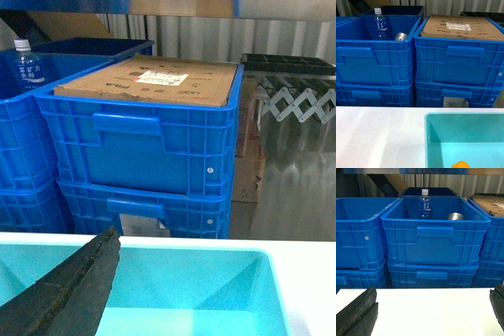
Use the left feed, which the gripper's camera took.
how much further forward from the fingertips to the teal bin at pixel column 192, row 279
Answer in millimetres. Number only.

143

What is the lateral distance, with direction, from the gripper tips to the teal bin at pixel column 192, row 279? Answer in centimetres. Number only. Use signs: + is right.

-3.2

